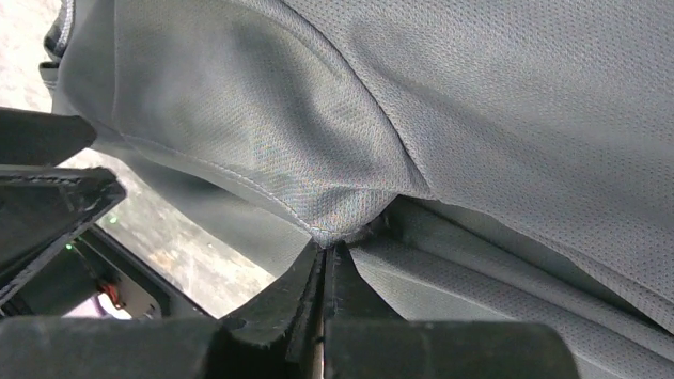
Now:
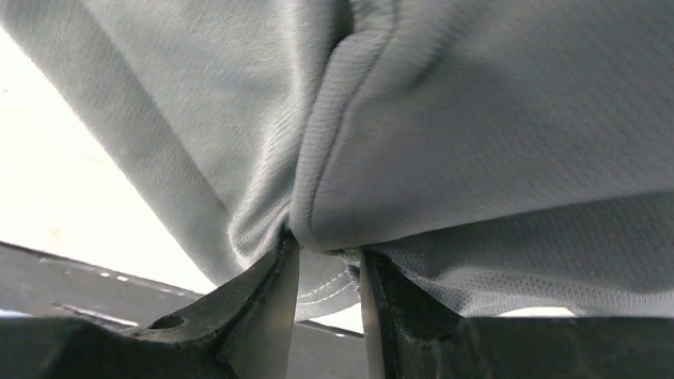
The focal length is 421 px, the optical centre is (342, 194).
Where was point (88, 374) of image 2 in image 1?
on the gripper
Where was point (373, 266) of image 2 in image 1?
on the gripper
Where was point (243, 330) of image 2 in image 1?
on the gripper
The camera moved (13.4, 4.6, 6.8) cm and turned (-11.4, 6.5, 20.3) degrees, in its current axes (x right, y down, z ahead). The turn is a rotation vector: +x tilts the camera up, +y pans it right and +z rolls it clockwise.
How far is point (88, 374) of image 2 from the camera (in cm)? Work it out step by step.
In image 1: it moves with the camera, so can't triangulate
Depth by eye ≈ 3.4 cm
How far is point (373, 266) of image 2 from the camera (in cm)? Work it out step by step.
In image 1: it moves with the camera, so can't triangulate
Depth by eye ≈ 11.1 cm
